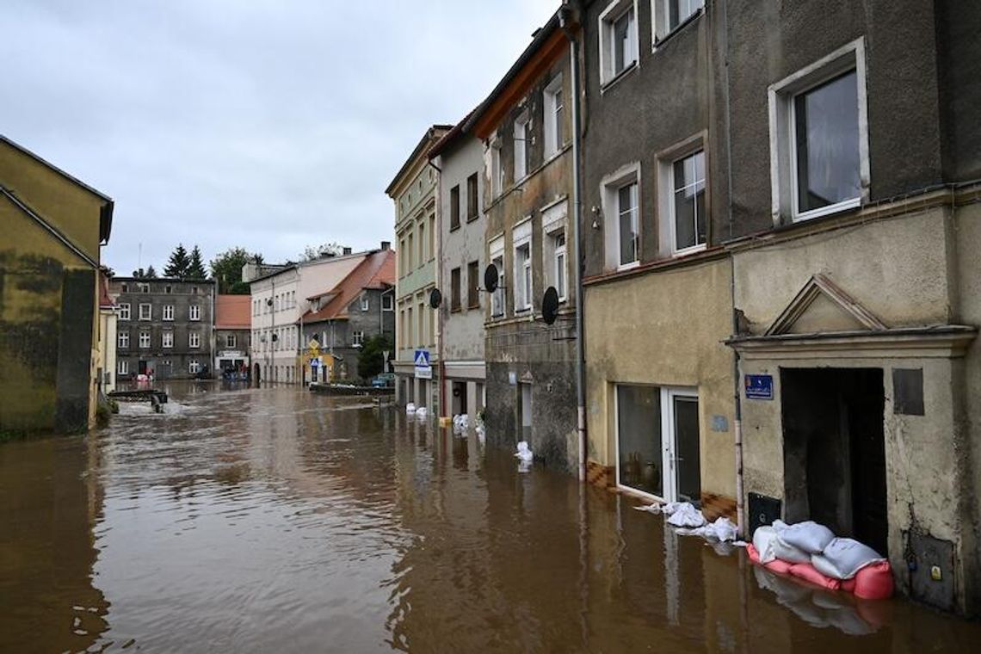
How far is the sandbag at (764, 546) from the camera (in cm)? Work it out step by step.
Opposite edges: (764, 525), (764, 562)
True size ≈ 37.7 cm
Size in pixels = 562 − 525 = 37 px
Focal length ≈ 740 px
Distance from the camera = focal length × true size / size in pixels = 740 × 37.7 / 37 = 754.0 cm
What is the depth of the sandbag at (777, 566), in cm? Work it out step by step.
Opposite edges: (763, 564), (790, 570)
True size ≈ 27.5 cm
Size in pixels = √((790 − 763)² + (570 − 564)²) = 28 px
Distance from the camera = focal length × true size / size in pixels = 740 × 27.5 / 28 = 726.8 cm
